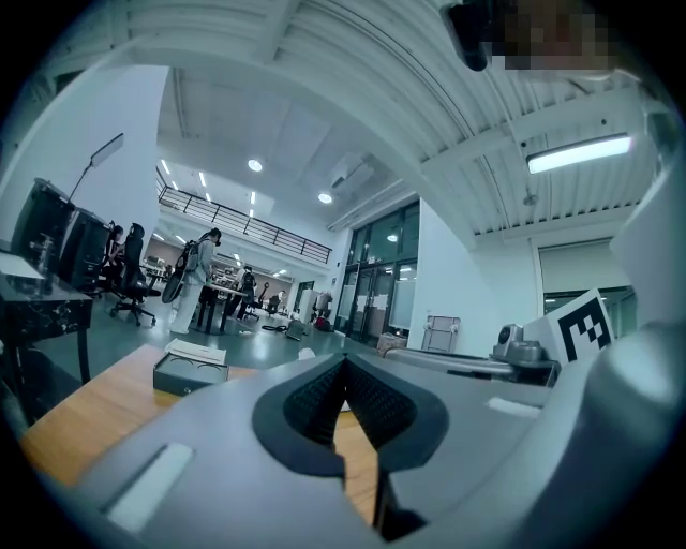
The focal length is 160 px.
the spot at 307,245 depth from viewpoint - 22 ft.
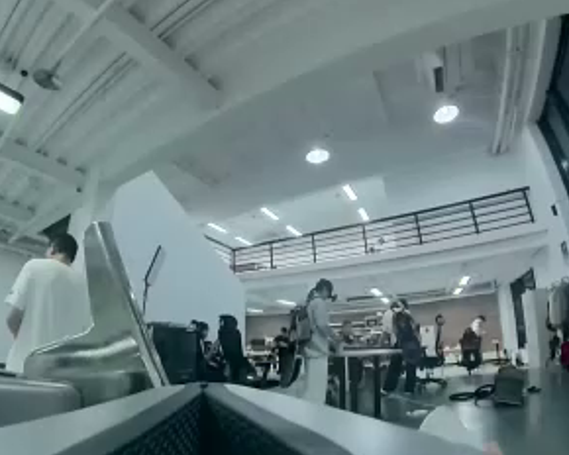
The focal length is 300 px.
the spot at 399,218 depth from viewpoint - 22 ft.
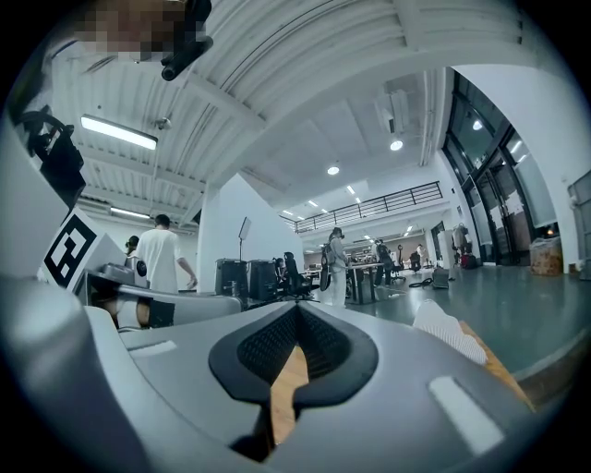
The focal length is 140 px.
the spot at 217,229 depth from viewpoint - 7 ft.
